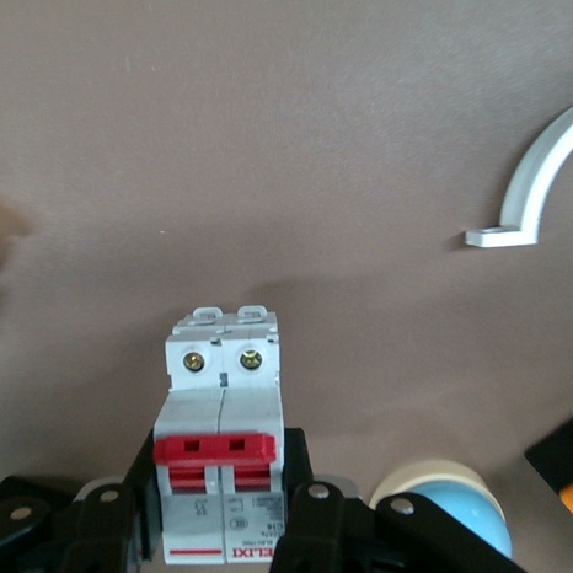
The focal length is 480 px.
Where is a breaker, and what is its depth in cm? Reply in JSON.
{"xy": [223, 400], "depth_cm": 14.5}
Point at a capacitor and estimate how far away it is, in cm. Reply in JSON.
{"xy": [466, 504], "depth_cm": 21.0}
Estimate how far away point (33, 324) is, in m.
0.23
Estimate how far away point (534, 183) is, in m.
0.19
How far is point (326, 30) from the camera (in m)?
0.20
